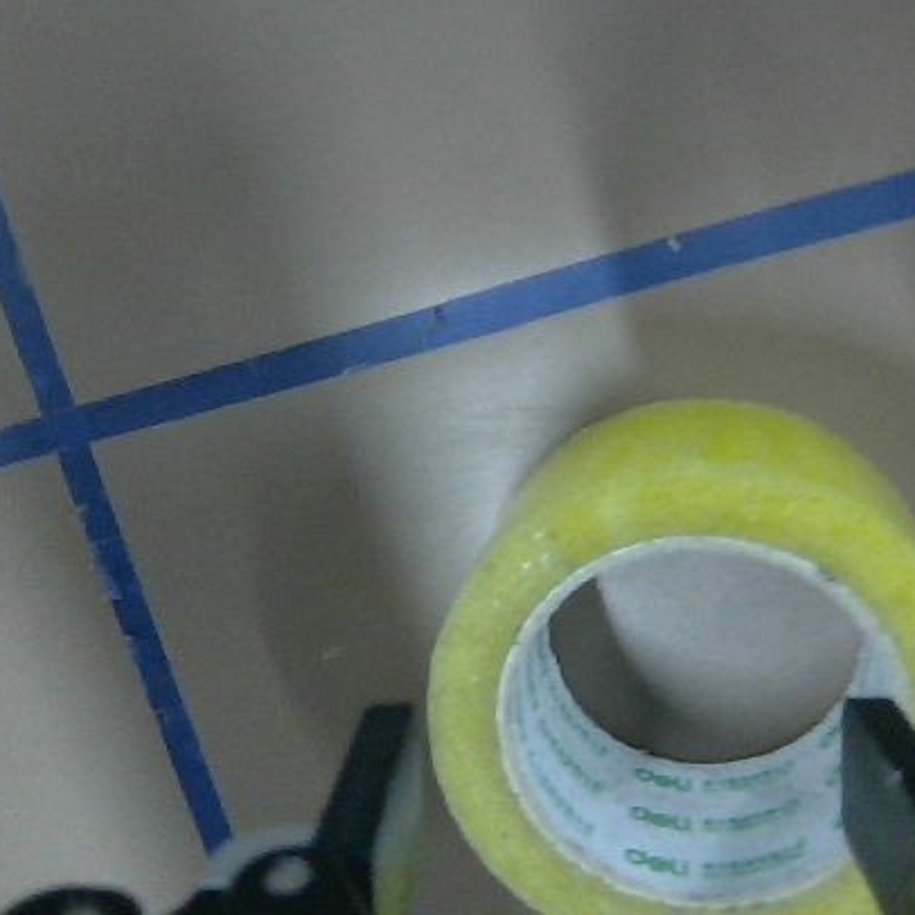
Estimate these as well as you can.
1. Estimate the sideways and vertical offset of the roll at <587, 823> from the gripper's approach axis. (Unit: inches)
left by 0.2 inches / down by 1.8 inches
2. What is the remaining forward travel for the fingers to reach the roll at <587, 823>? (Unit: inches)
around 2.4 inches
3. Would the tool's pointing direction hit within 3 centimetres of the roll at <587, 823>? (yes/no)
no
